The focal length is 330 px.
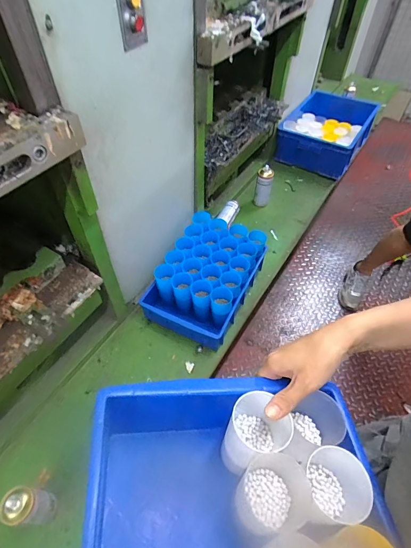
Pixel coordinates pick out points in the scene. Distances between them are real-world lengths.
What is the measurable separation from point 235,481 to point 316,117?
1521 mm

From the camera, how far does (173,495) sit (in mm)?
367

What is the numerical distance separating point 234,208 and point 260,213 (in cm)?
11.7

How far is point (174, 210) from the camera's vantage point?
3.475ft

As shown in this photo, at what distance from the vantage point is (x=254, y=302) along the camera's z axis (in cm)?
106.0

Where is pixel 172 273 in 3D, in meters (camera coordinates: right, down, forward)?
(-0.100, -0.001, 0.978)

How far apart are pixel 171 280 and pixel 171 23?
60.6 centimetres

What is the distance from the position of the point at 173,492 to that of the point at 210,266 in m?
0.670

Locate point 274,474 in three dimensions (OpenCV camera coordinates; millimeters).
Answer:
(73, 214, 347)

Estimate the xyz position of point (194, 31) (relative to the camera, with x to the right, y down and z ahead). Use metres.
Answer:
(-0.024, -0.528, 0.708)

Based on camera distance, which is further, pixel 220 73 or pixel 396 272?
pixel 396 272

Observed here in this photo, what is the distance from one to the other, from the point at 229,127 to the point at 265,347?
0.880m

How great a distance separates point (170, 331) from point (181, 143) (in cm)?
55.0

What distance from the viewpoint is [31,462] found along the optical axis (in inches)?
30.72

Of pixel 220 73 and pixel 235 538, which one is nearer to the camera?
pixel 235 538

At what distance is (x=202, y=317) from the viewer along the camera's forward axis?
988mm

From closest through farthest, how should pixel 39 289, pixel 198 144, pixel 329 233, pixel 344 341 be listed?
1. pixel 344 341
2. pixel 39 289
3. pixel 198 144
4. pixel 329 233

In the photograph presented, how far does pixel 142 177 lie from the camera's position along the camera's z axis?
933mm

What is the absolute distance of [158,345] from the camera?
972 mm

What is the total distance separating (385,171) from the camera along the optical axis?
2045 mm

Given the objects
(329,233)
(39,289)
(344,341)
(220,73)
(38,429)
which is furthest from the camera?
(329,233)

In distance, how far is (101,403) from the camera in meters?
0.328
